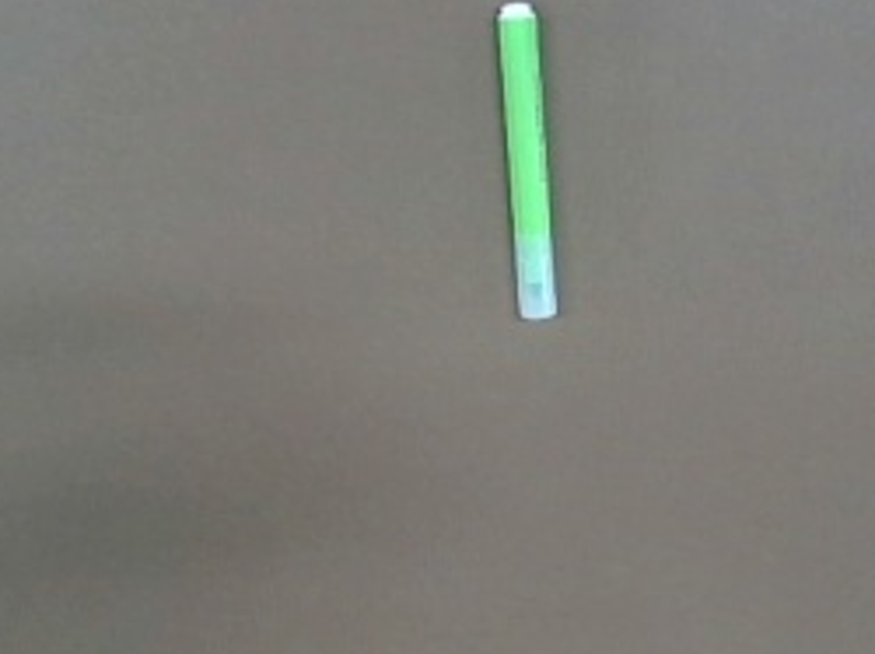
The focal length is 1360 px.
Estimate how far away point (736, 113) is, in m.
0.571
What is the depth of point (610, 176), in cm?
57.6
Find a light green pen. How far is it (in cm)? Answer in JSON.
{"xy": [516, 26], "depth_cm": 56.1}
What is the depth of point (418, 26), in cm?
56.9
